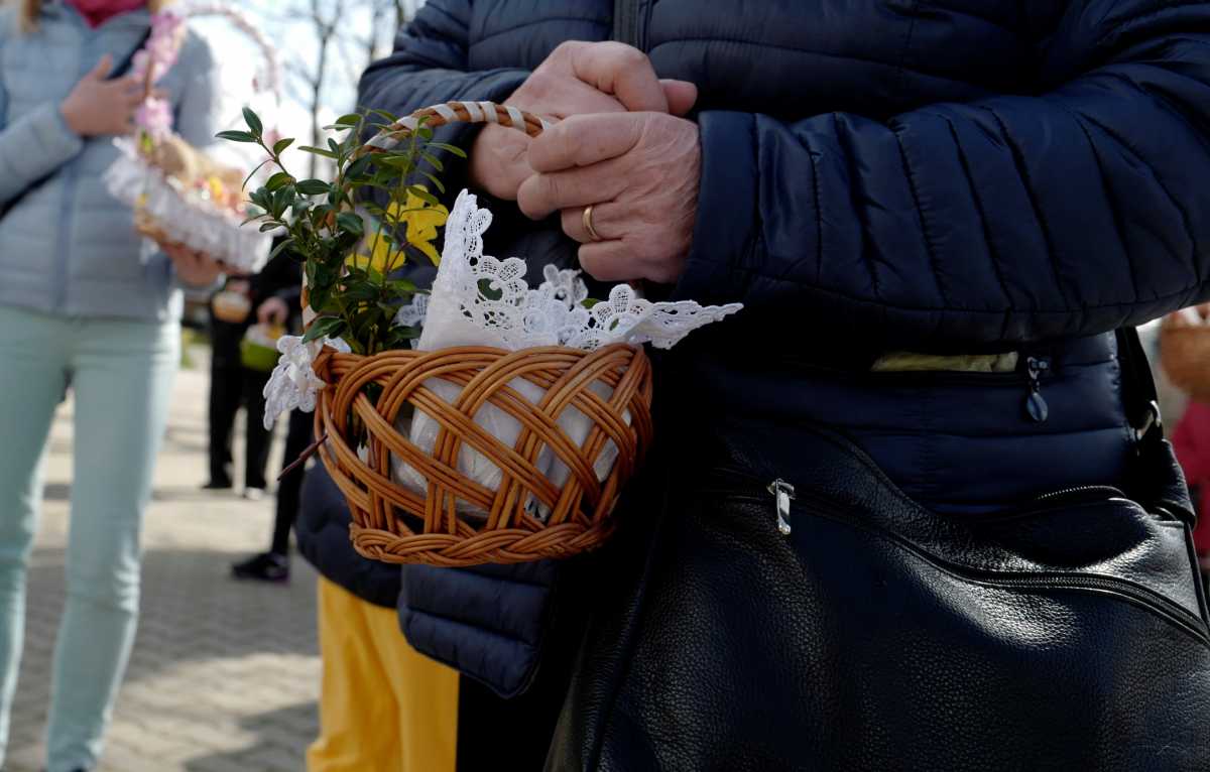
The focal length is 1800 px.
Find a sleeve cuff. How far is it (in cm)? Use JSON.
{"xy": [721, 209], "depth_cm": 99.9}
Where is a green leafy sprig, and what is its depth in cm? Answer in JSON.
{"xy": [349, 222], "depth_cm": 99.0}
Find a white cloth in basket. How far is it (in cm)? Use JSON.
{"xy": [504, 326], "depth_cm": 96.5}
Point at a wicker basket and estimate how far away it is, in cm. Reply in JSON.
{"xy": [518, 463], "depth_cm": 94.6}
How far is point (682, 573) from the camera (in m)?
0.985
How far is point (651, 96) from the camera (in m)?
1.063
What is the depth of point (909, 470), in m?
1.038
